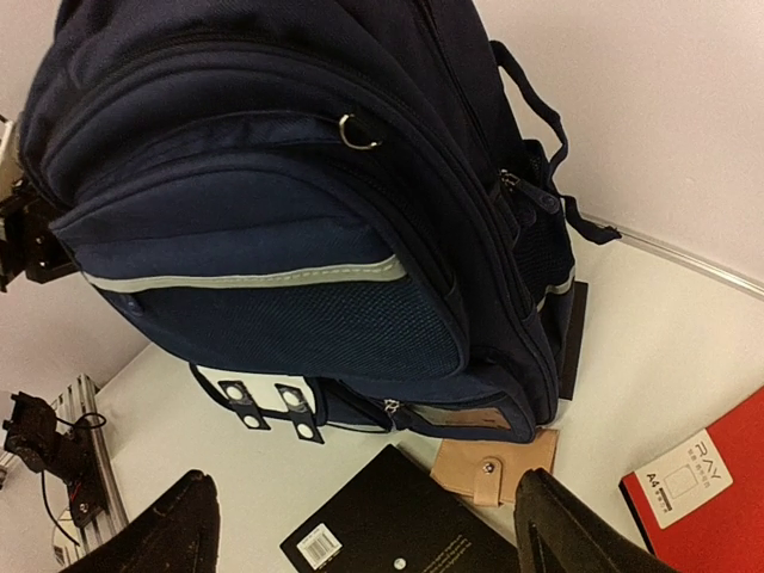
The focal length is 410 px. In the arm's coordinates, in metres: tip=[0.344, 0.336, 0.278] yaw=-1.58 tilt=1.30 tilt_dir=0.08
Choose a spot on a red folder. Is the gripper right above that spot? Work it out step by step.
Red folder: pixel (661, 488)
Going straight down, the gripper lands: below the image
Offset right in the image ≈ 0.164 m
Offset up in the image ≈ 0.039 m
Image right, in the arm's axes = (cos(yaw), sin(yaw)) = (cos(-1.58), sin(-1.58)) = (-0.009, -1.000)
Image up, in the arm's axes = (-sin(yaw), cos(yaw)) = (1.000, -0.009)
Move = offset right × image right + offset up × image up = 0.164 × (-0.009, -1.000) + 0.039 × (1.000, -0.009) = (0.038, -0.164) m
Goal = tip + move = (0.344, 0.336) + (0.038, -0.164) = (0.382, 0.172) m
Distance to move = √(0.038² + (-0.164)²) = 0.168 m
Lined up (within 0.02 m)? 0.168 ≥ 0.02, so no
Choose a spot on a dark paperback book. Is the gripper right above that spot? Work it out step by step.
Dark paperback book: pixel (390, 519)
Going straight down, the gripper lands: below the image
Offset right in the image ≈ -0.072 m
Offset up in the image ≈ 0.065 m
Image right, in the arm's axes = (cos(yaw), sin(yaw)) = (cos(-1.58), sin(-1.58)) = (-0.009, -1.000)
Image up, in the arm's axes = (-sin(yaw), cos(yaw)) = (1.000, -0.009)
Move = offset right × image right + offset up × image up = -0.072 × (-0.009, -1.000) + 0.065 × (1.000, -0.009) = (0.066, 0.071) m
Goal = tip + move = (0.344, 0.336) + (0.066, 0.071) = (0.410, 0.407) m
Distance to move = √(0.066² + 0.071²) = 0.097 m
Lined up (within 0.02 m)? 0.097 ≥ 0.02, so no
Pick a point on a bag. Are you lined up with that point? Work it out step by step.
Bag: pixel (301, 188)
Going straight down, the gripper lands: below the image
Offset right in the image ≈ -0.013 m
Offset up in the image ≈ 0.082 m
Image right, in the arm's axes = (cos(yaw), sin(yaw)) = (cos(-1.58), sin(-1.58)) = (-0.009, -1.000)
Image up, in the arm's axes = (-sin(yaw), cos(yaw)) = (1.000, -0.009)
Move = offset right × image right + offset up × image up = -0.013 × (-0.009, -1.000) + 0.082 × (1.000, -0.009) = (0.082, 0.012) m
Goal = tip + move = (0.344, 0.336) + (0.082, 0.012) = (0.426, 0.348) m
Distance to move = √(0.082² + 0.012²) = 0.083 m
Lined up (within 0.02 m)? 0.083 ≥ 0.02, so no
